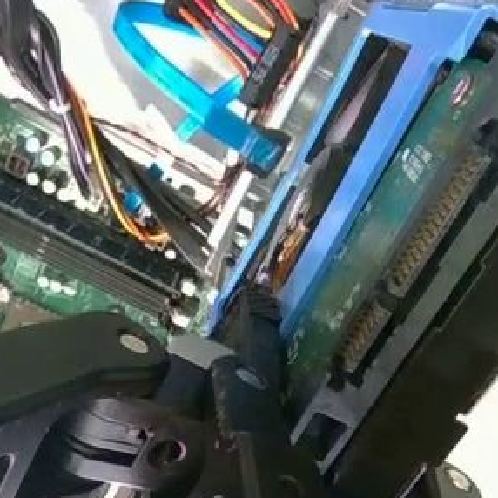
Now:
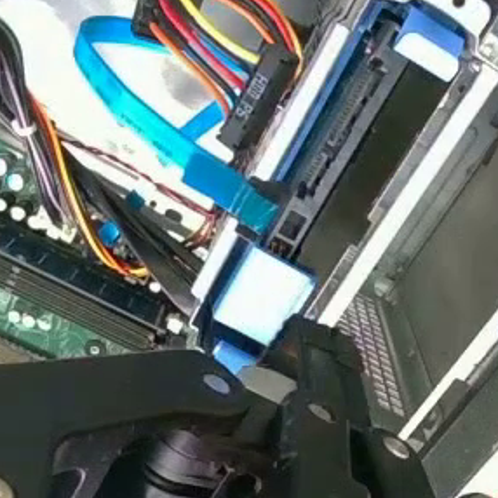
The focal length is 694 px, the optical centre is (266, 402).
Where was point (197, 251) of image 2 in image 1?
[208, 218]
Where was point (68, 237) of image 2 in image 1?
[94, 208]
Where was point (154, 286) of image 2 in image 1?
[169, 253]
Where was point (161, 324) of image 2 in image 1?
[176, 287]
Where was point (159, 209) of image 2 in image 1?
[174, 185]
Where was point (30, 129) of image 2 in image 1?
[65, 107]
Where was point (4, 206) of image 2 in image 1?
[37, 180]
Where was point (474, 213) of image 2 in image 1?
hidden
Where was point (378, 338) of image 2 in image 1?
hidden
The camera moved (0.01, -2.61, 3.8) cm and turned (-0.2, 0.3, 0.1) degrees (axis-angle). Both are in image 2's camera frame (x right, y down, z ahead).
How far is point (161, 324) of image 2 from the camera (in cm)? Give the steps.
Match in image 1: (176, 287)
Lens distortion: small
Without the rotation = (176, 287) rotated by (0.2, -0.3, -0.1) degrees = (172, 285)
Parallax in y = 285 − 324 = -39 px
Pixels from centre = 285 − 402 = -117 px
Depth = (focal length × move down − pixels from centre × move ahead) / parallax = (694 × (-2.61) − (-117) × 3.8) / (-39) = (-1811.34 − (-444.6)) / (-39) = -1366.74 / (-39) = 35.0 cm
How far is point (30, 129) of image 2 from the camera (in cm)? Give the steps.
Match in image 1: (65, 107)
Lens distortion: small
Without the rotation = (65, 107) rotated by (0.2, -0.3, -0.1) degrees = (60, 104)
Parallax in x = 60 − 30 = 30 px
Pixels from centre = 60 − 266 = -206 px
Depth = (focal length × move right − pixels from centre × move ahead) / parallax = (694 × 0.01 − (-206) × 3.8) / 30 = (6.94 − (-782.8)) / 30 = 789.74 / 30 = 26.3 cm
